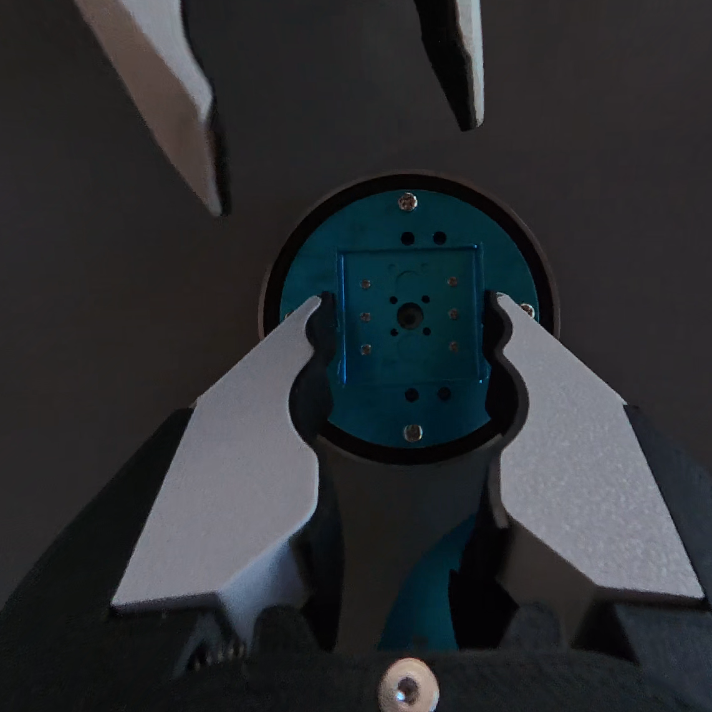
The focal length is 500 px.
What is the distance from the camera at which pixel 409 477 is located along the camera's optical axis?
0.563ft

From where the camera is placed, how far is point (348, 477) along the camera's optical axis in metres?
0.174

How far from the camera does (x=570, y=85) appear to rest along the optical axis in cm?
17.0

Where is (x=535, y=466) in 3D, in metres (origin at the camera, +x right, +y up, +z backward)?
(0.029, -0.018, -0.078)

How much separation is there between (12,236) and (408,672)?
19.8 centimetres

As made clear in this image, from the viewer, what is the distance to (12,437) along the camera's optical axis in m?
0.187

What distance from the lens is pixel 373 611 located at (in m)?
0.171

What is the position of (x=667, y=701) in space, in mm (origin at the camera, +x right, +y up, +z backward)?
(31, -34, -47)

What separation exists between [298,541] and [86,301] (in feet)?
0.486

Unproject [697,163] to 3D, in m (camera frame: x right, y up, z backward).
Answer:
(0.124, 0.069, -0.164)

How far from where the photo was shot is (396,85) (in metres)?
0.177

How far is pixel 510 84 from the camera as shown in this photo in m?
0.173

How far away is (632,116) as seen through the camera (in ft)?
0.549

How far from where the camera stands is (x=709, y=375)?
0.528ft
